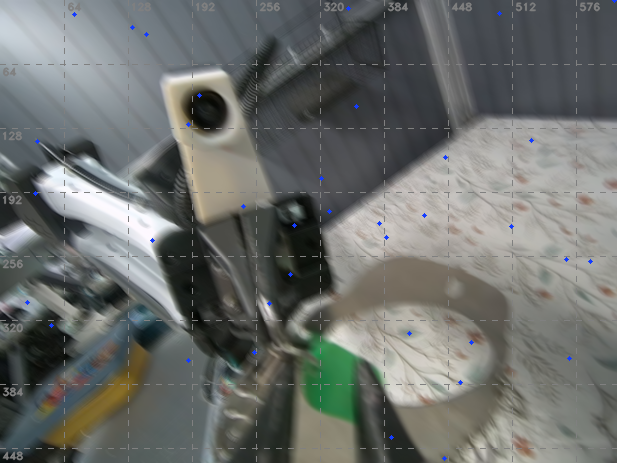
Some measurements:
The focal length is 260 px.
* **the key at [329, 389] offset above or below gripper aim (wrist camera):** down by 0.3 centimetres
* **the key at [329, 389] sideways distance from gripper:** right by 0.3 centimetres
